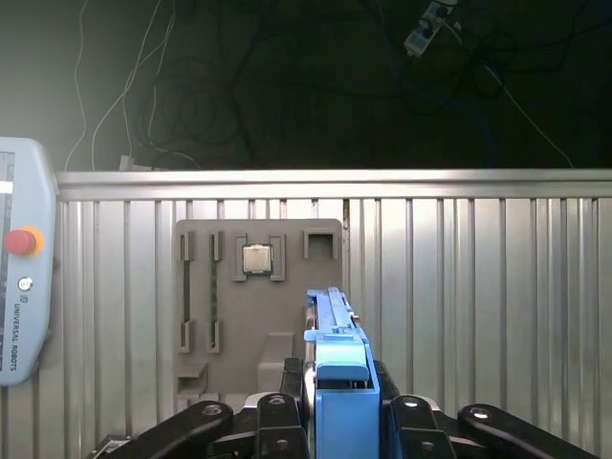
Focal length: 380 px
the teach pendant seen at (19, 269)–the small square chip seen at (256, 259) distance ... 1 ft.
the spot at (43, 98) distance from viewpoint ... 4 ft.
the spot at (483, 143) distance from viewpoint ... 4 ft.
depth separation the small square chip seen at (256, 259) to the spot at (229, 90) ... 3 ft.
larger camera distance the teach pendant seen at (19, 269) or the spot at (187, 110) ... The spot at (187, 110).
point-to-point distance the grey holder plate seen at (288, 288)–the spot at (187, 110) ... 3 ft.
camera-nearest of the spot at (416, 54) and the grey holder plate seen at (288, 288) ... The grey holder plate seen at (288, 288).
